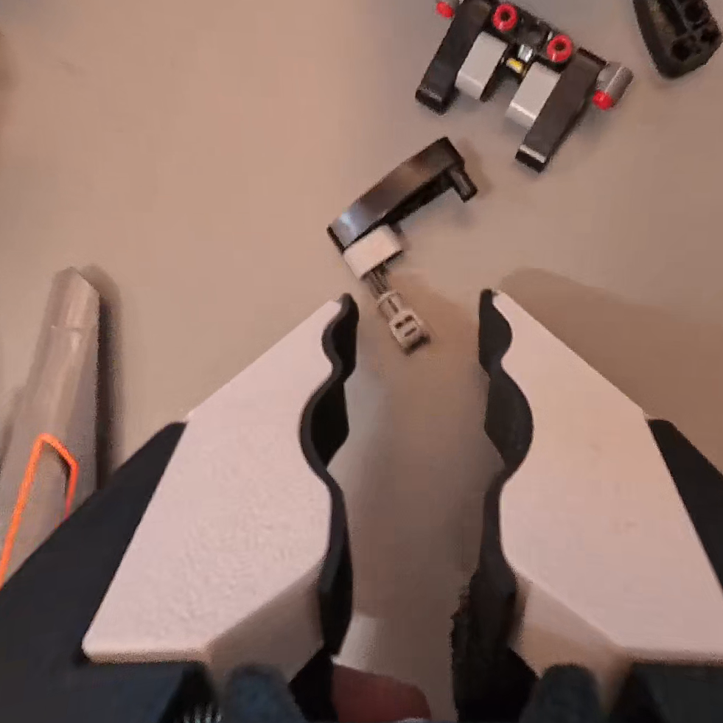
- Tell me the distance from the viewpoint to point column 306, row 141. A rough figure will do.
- 17 centimeters
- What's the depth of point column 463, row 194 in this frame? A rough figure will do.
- 15 centimeters
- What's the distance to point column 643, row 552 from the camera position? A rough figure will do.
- 7 centimeters
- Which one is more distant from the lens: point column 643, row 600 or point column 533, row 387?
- point column 533, row 387
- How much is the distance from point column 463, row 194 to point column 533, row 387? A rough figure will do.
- 7 centimeters
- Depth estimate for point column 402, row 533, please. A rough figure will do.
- 16 centimeters
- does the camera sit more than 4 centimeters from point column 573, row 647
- yes
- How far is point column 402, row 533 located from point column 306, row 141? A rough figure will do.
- 11 centimeters
